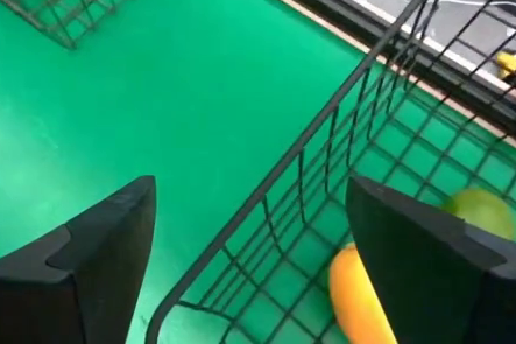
Say whether the lime @ (478, 210) is left of the gripper.
=> no
Do I correct left or right to get aligned with the yellow lemon @ (361, 292)?
=> right
In the image seen by the wrist camera, must the arm shift upward or downward to aim at the lime @ (478, 210)?
=> down
So how far away from us is the lime @ (478, 210) in this picture? Answer in mm.
=> 233 mm
